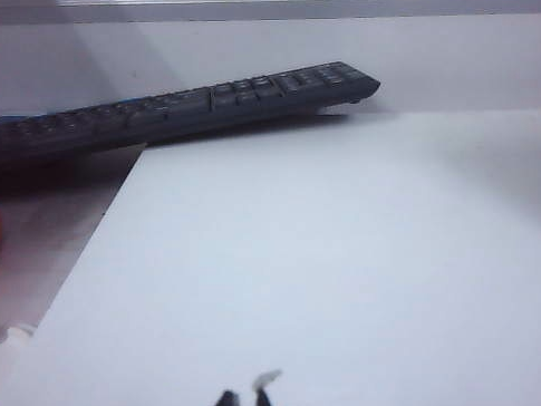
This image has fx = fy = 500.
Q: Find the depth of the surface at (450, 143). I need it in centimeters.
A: About 43.5 cm.
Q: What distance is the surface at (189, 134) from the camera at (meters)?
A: About 0.474 m.
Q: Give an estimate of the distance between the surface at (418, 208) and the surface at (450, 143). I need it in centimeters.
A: About 11.8 cm.
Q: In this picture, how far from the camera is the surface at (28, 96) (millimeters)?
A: About 603 mm.
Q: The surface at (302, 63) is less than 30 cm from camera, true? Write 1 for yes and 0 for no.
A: 0
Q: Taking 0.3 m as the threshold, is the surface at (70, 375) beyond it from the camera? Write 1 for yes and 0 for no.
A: 0
